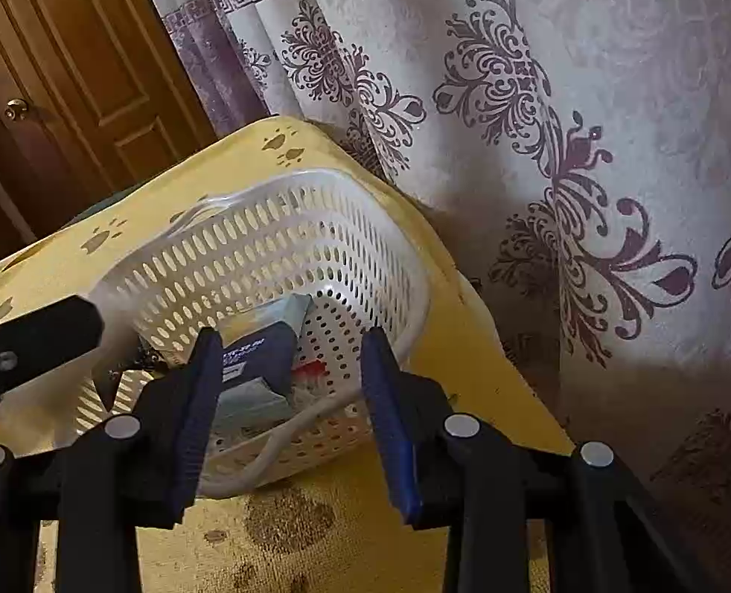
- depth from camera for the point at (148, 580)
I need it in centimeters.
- Around 16.9 centimeters
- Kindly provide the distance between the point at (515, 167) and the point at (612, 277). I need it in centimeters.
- Around 20.8 centimeters
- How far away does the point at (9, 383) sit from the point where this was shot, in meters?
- Around 0.098 meters
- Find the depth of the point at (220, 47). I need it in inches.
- Around 33.8 inches
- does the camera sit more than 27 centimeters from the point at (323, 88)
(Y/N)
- Y
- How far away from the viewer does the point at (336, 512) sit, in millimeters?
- Around 179 millimeters
